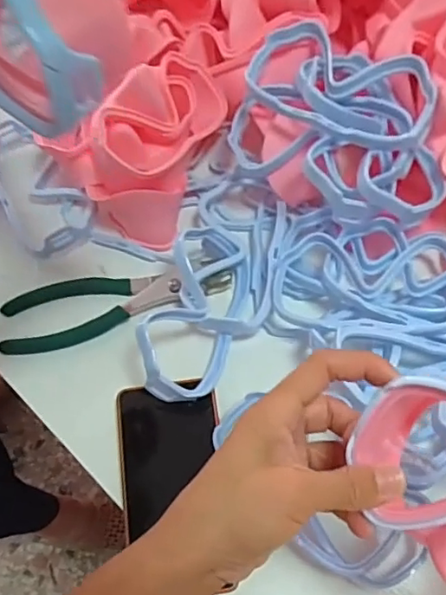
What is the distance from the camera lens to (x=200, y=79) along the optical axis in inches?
22.59

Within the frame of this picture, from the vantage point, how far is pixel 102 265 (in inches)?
21.10

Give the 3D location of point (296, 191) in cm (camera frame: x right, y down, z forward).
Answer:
(6.5, -8.8, 53.8)

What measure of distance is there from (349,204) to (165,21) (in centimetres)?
29.3

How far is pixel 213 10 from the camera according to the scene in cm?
60.2

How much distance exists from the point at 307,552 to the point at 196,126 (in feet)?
1.31

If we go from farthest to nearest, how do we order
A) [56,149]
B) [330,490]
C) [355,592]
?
[56,149], [355,592], [330,490]

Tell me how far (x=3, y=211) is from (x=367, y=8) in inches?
15.51

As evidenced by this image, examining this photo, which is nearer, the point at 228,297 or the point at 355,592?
the point at 355,592

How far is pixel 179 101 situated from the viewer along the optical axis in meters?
0.56

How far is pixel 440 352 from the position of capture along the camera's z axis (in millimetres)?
430

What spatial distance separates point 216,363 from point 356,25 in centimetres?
37.2

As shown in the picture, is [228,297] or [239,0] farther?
[239,0]

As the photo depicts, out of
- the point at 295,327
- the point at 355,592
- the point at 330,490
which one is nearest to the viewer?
the point at 330,490

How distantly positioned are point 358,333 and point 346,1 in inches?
13.74

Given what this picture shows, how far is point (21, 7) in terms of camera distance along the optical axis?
0.28 meters

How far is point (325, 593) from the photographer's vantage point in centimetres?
38.4

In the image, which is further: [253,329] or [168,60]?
[168,60]

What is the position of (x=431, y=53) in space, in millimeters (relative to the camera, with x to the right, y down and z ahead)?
(165, -186, 499)

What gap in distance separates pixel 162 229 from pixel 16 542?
0.93 m

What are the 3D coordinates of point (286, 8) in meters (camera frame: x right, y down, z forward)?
(0.055, -0.242, 0.558)

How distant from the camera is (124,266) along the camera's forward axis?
0.54 m

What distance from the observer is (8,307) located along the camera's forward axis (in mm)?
518
